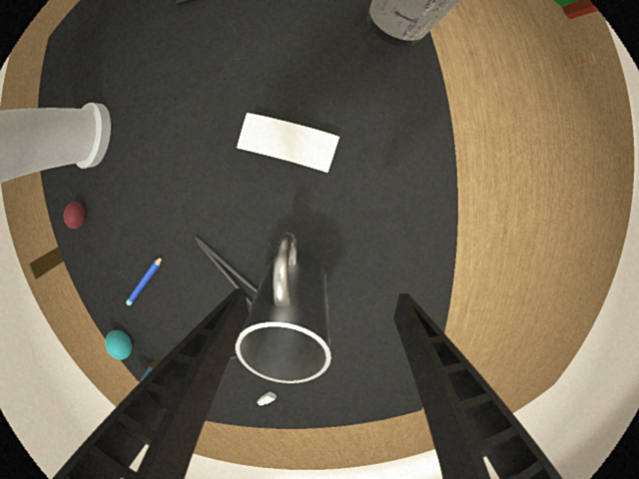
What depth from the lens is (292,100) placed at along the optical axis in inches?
7.02

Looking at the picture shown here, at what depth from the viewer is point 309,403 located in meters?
0.338

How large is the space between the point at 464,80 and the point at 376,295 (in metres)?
1.087

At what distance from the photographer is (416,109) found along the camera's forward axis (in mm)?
179

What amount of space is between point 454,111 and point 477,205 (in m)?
0.459

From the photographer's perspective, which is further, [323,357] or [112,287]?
[112,287]

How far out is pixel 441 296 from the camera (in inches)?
10.00

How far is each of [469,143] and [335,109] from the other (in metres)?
0.965

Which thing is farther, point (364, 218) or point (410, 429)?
point (410, 429)

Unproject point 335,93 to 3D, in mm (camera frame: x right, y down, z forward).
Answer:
(15, -134, 176)

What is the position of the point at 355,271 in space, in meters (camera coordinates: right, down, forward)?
(0.039, 0.035, 0.239)

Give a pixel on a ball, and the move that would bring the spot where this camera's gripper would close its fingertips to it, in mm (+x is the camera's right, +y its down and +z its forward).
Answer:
(74, 215), offset (-349, -63, 89)

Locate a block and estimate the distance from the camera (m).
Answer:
[288, 141], 0.170 m

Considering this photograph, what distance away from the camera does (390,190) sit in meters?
0.208

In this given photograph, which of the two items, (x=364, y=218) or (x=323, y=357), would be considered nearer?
(x=323, y=357)

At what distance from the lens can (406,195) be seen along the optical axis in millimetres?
210

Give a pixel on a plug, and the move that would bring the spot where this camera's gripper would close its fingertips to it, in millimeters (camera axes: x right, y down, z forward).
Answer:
(267, 398), offset (-92, 248, 223)

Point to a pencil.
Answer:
(144, 280)

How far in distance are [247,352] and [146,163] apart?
0.228 metres

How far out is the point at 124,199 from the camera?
8.10 inches

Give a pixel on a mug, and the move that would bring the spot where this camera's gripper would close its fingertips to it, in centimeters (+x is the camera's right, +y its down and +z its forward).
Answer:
(299, 312), offset (-1.4, 1.9, 4.9)

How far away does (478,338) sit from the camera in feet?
4.035
